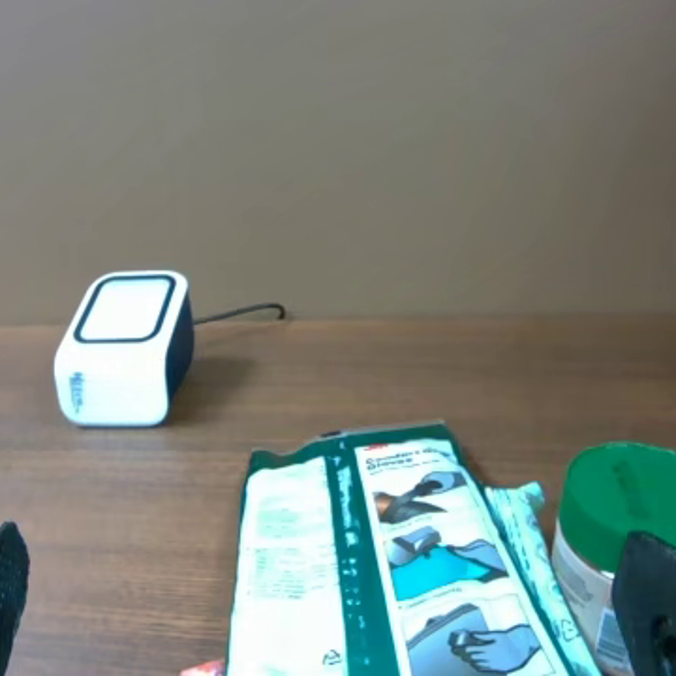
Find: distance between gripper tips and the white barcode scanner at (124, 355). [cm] 39.2cm.
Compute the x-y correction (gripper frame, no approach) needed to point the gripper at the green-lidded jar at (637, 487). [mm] Move 132mm right and 93mm down.
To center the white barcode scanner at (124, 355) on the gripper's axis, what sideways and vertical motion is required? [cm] Go 15.0cm left and 13.2cm down.
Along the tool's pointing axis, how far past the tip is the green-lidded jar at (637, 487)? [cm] 13.5cm more.
